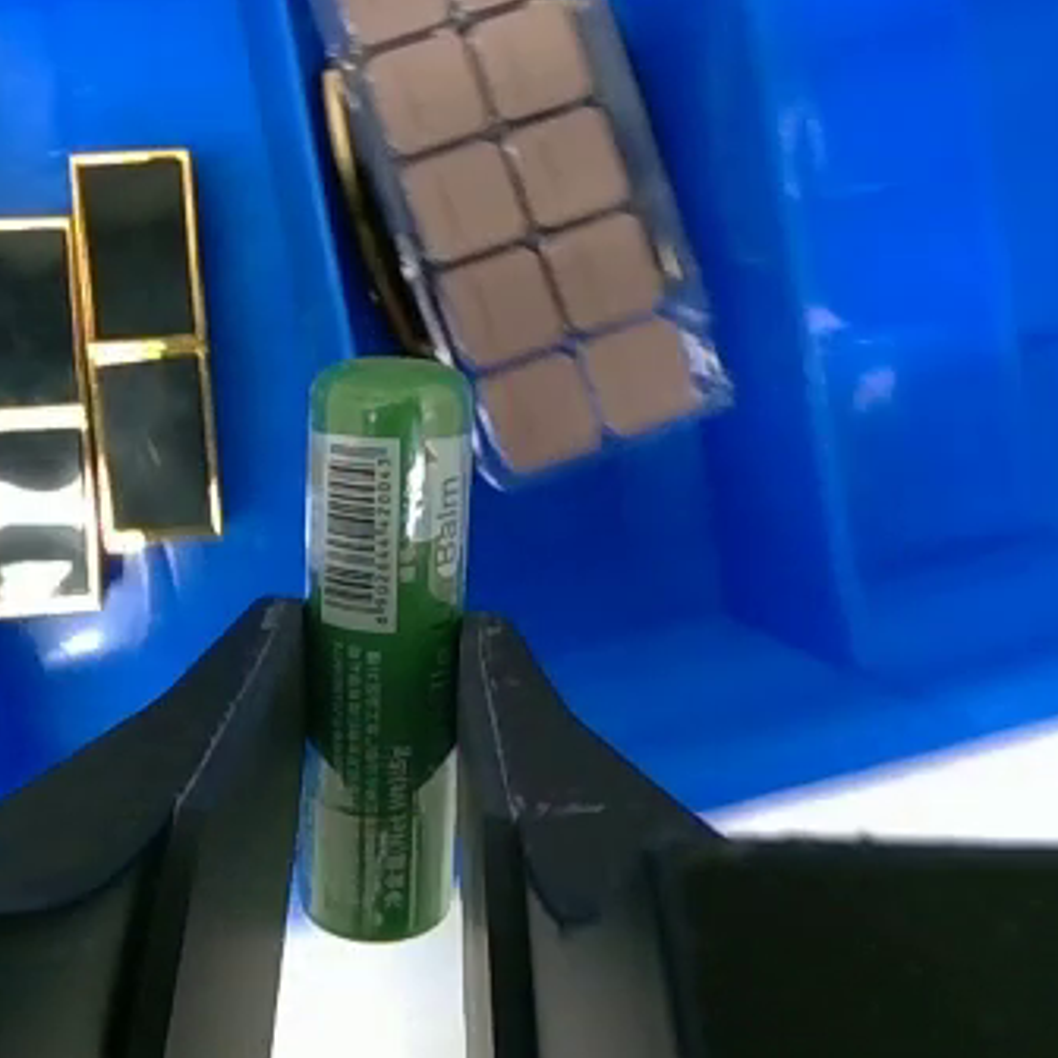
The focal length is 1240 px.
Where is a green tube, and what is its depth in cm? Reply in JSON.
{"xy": [395, 420], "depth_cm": 13.1}
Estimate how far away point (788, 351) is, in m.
0.226
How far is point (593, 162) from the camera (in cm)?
23.4
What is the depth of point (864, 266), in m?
0.282
